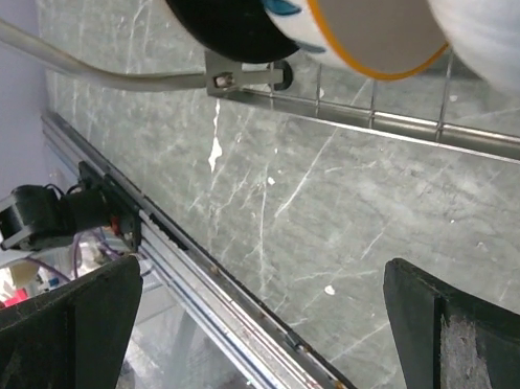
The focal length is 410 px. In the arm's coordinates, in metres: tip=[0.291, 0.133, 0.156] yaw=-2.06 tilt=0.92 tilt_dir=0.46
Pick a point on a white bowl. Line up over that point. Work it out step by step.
White bowl: at (364, 19)
Going straight down, the gripper lands at: (454, 178)
Error right in the image ≈ 0.007 m (as if seen from straight overhead; perspective puts the point's pixel left of the landing spot)
Error up in the image ≈ 0.081 m
Image right, in the arm's axes = (cos(yaw), sin(yaw)) = (cos(-2.06), sin(-2.06)) = (-0.470, -0.883)
Image up, in the arm's axes = (-sin(yaw), cos(yaw)) = (0.883, -0.470)
Move = error right × image right + error up × image up = 0.007 × (-0.470, -0.883) + 0.081 × (0.883, -0.470) = (0.068, -0.044) m
Goal = tip + move = (0.291, 0.133) + (0.068, -0.044) = (0.359, 0.089) m
Length of the move = √(0.068² + (-0.044)²) = 0.081 m
Lined up to begin with (within 0.02 m)? 0.081 ≥ 0.02, so no
